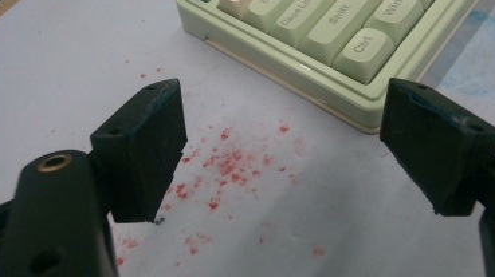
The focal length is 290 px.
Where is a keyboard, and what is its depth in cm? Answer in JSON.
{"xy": [338, 23], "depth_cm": 12.9}
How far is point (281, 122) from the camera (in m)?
0.149
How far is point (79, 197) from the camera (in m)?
0.061
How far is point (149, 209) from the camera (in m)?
0.080
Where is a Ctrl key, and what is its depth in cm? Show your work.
Location: (360, 60)
Opposite edges: (348, 76), (382, 32)
Size in the image = √((382 − 348)² + (76 − 32)²) = 56 px
Real size ≈ 2.3 cm
Distance from the camera = focal length × real size / size in the image = 290 × 2.3 / 56 = 11.9 cm
